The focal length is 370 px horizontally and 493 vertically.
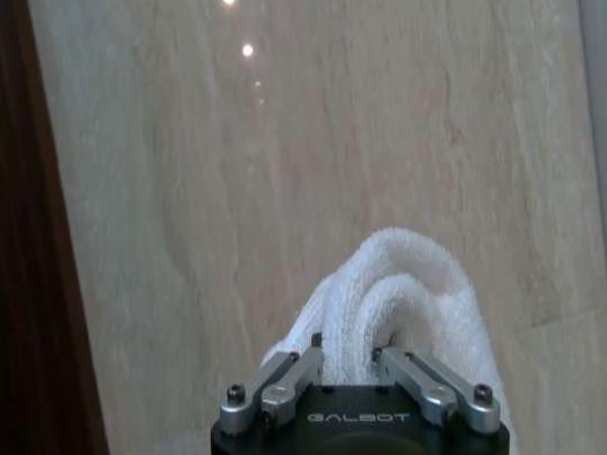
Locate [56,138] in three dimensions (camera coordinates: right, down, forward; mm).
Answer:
(-203, -55, 317)

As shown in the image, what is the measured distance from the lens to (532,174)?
320mm

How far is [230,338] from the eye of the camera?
0.319m

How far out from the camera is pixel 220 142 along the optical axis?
0.316 meters

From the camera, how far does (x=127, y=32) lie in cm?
31.4

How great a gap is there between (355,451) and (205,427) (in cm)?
23.9

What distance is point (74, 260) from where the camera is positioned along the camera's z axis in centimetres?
32.2

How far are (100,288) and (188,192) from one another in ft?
0.309

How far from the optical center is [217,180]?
1.039 ft

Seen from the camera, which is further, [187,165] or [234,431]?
[187,165]

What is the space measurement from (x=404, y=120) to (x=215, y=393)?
24.0 cm

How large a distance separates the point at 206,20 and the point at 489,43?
247mm

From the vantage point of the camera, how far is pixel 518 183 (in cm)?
32.0

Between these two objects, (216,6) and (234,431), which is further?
(216,6)

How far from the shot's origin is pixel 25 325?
307 mm

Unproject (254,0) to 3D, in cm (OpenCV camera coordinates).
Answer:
(-4.1, -14.4, 31.4)

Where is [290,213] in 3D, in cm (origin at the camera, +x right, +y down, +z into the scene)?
(-1.1, -0.9, 31.8)

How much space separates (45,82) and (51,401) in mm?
195

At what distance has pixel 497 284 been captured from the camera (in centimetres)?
32.1

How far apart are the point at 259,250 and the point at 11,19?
0.240 meters

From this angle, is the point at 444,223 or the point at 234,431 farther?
the point at 444,223
